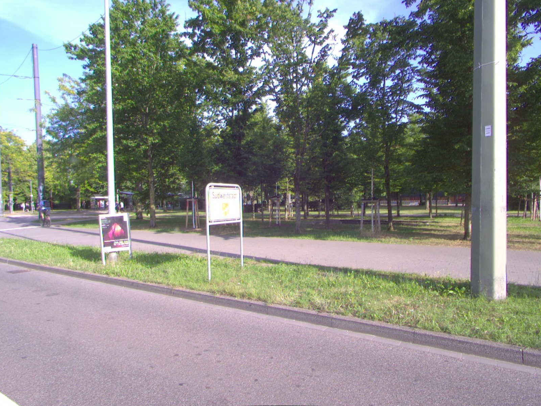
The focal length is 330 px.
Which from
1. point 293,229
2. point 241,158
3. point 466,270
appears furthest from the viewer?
point 293,229

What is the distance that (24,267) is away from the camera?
897 centimetres

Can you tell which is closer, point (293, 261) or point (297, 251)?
point (293, 261)

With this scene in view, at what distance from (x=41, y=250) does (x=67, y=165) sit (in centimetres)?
1419

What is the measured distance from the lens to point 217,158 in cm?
1396

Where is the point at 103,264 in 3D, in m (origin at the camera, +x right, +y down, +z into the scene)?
(-4.05, 1.43, 8.16)

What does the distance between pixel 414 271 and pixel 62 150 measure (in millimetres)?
23529

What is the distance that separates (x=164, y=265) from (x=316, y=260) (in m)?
3.47

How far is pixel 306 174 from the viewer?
1329cm

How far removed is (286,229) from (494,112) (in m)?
11.5

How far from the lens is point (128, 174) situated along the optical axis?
1800 centimetres

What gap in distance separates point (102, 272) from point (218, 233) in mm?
7006

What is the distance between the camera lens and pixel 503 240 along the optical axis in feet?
14.6

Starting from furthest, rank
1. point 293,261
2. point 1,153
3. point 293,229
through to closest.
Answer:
1. point 1,153
2. point 293,229
3. point 293,261

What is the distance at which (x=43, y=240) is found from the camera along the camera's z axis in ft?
40.2

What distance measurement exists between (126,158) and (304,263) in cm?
1328

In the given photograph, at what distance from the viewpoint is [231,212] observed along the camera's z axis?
663 centimetres

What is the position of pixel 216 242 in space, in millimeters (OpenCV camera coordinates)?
(-1818, 1262, 11179)

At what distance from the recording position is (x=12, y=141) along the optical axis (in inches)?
1734

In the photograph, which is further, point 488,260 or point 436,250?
point 436,250

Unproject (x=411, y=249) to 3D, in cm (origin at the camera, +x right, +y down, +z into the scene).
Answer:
(371, 116, 861)

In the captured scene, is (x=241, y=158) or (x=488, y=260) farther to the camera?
(x=241, y=158)

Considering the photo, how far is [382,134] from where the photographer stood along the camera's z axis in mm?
12103
